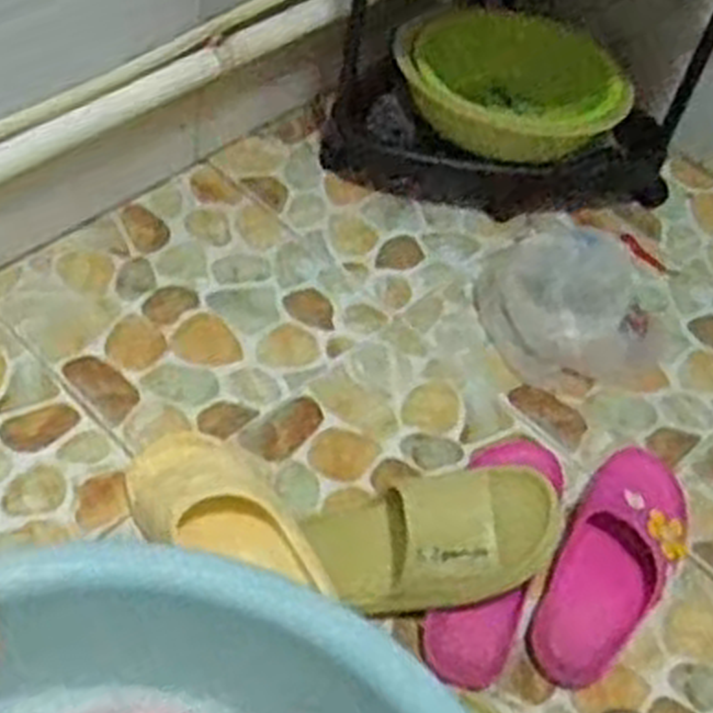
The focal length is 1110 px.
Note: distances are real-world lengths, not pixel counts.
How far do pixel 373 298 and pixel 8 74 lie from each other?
0.416 metres

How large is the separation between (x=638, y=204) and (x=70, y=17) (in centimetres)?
63.5

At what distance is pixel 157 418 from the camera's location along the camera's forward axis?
40.03 inches

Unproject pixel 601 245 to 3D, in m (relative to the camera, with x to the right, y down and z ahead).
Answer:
(0.239, -0.109, 1.079)

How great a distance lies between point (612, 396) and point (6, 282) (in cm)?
60.4

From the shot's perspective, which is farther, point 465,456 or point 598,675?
point 465,456

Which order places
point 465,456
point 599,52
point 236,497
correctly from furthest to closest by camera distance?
1. point 599,52
2. point 465,456
3. point 236,497

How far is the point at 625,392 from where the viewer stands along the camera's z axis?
42.74 inches

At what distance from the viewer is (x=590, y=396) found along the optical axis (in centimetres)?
107.2

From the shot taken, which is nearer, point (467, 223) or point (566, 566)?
point (566, 566)

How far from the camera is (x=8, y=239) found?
114.0cm

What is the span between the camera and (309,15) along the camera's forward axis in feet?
3.694

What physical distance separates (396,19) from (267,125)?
0.245m

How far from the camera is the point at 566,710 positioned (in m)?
0.895

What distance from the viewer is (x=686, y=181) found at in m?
1.248

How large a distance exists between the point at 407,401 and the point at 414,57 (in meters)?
0.356

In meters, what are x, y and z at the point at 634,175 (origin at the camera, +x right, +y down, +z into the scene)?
(0.309, -0.202, 1.228)

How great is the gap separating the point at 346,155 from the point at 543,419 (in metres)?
0.372

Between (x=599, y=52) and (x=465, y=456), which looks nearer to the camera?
(x=465, y=456)

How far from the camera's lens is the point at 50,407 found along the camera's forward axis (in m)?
1.012

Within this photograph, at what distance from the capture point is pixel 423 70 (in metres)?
1.128

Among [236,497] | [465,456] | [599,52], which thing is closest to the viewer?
[236,497]

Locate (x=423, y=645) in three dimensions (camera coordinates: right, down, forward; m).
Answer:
(0.052, 0.226, 0.885)
